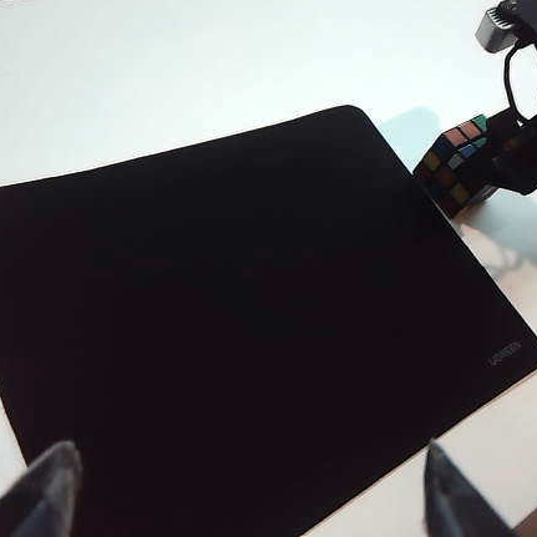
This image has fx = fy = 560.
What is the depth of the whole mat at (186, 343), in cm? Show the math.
Actual size ~ 36.3 cm
Opposite edges: (7, 413), (460, 238)
Size in the image = sqrt((460 - 7)**2 + (413 - 238)**2) = 486 px
Depth = focal length * actual size / size in the image = 560 * 36.3 / 486 = 41.8 cm
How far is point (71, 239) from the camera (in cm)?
38.5
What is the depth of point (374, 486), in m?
0.36
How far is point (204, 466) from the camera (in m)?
0.34
